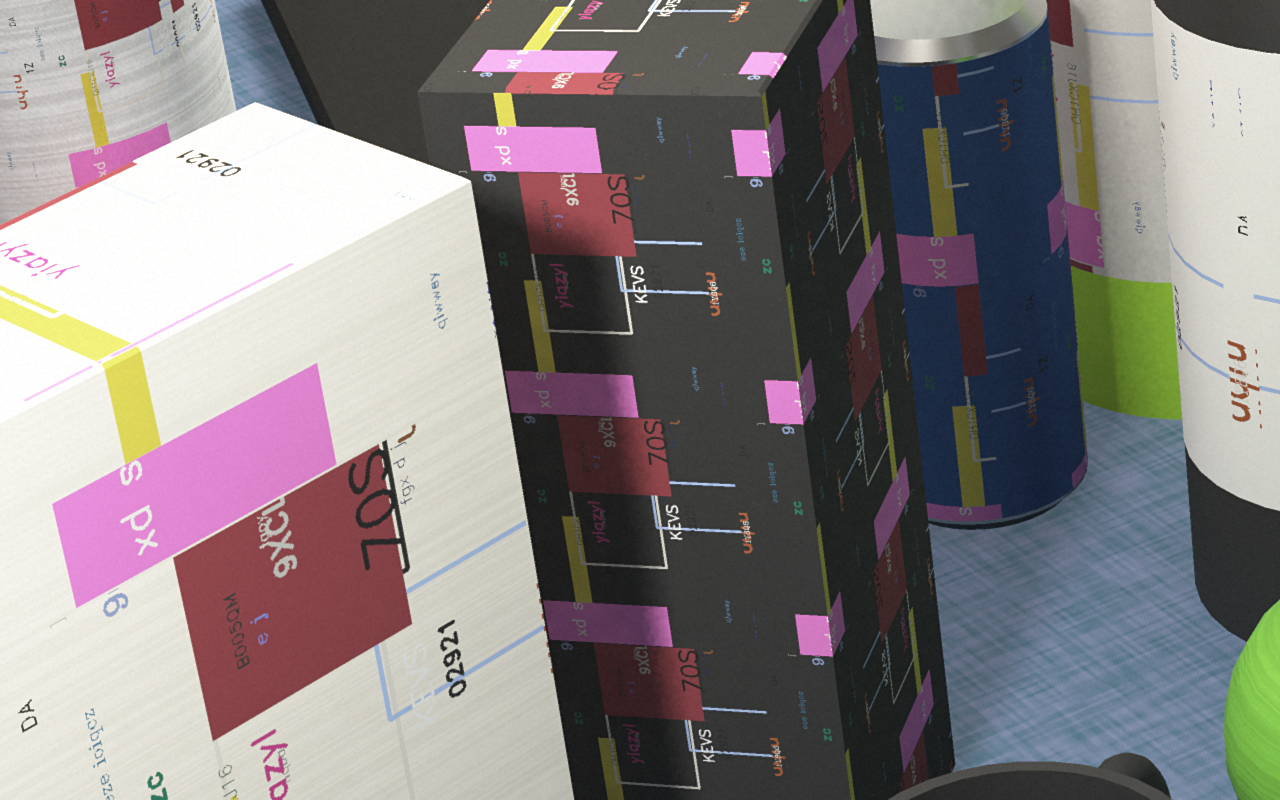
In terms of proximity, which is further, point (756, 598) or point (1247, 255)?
point (1247, 255)

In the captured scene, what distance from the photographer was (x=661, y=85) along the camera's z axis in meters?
0.76

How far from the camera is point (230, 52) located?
133.1 centimetres

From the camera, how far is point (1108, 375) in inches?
41.02

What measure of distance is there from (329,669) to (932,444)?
306 mm

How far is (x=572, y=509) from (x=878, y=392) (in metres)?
0.07

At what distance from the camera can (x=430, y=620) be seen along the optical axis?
72.8 centimetres

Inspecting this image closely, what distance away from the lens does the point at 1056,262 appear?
3.205 feet

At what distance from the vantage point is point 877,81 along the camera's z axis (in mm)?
831

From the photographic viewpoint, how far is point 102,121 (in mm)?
1038

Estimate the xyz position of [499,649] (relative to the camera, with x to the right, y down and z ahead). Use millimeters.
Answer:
(-26, 46, 742)

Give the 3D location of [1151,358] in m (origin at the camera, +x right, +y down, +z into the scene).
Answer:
(0.131, -0.011, 1.032)

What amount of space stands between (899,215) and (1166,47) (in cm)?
9.8

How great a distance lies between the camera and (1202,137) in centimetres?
88.4

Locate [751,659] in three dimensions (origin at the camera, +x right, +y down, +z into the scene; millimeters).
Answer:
(23, 53, 822)

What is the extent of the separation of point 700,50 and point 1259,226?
16.6cm

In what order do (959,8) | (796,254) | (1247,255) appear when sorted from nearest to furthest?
(796,254), (1247,255), (959,8)

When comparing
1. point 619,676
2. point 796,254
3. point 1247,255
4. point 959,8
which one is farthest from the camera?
point 959,8

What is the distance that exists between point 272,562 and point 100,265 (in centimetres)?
5.9

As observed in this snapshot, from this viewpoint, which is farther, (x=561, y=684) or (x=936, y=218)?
(x=936, y=218)

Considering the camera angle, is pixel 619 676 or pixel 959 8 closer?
pixel 619 676

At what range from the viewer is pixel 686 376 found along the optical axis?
0.79m

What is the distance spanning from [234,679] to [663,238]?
135 mm
